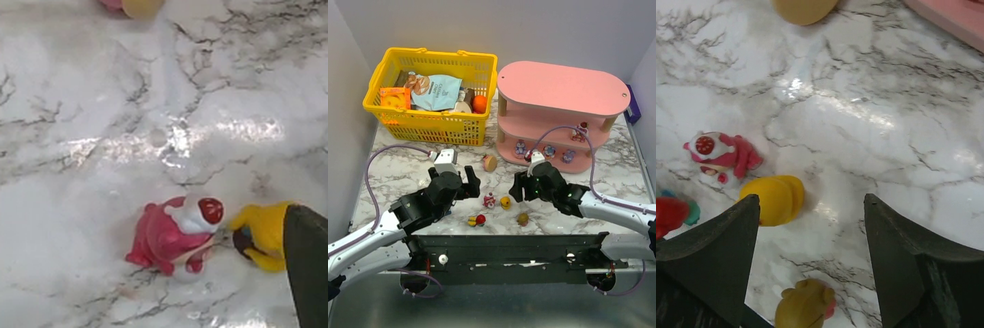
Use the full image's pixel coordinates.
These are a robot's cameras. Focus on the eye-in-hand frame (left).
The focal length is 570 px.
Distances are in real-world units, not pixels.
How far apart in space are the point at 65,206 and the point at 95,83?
73 millimetres

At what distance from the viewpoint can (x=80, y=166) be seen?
1.034 ft

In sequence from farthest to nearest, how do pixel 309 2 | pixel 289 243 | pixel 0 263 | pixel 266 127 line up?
pixel 309 2, pixel 266 127, pixel 0 263, pixel 289 243

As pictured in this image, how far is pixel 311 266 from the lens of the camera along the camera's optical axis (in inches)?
5.01

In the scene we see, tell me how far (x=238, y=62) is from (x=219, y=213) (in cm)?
12.6

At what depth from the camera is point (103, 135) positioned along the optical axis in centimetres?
32.2

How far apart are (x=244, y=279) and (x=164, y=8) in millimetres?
172

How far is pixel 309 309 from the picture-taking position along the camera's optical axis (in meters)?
0.128

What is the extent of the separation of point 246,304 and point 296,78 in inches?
5.83

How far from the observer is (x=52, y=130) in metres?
0.313

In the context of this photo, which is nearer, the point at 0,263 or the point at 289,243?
the point at 289,243

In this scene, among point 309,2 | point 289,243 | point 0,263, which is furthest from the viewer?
point 309,2

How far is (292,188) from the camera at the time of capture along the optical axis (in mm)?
360

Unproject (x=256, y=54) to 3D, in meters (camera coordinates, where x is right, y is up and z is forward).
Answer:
(0.059, 0.071, 0.365)

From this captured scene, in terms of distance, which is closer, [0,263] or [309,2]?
[0,263]

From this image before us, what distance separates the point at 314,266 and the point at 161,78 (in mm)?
229

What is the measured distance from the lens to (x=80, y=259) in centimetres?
30.8

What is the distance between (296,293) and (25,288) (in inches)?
7.55

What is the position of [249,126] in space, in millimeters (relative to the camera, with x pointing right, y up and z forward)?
(53, 24, 355)

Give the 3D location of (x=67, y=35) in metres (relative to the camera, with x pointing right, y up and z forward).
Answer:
(-0.056, 0.074, 0.323)

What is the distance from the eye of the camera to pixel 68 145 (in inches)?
12.38

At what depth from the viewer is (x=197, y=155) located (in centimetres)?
34.0
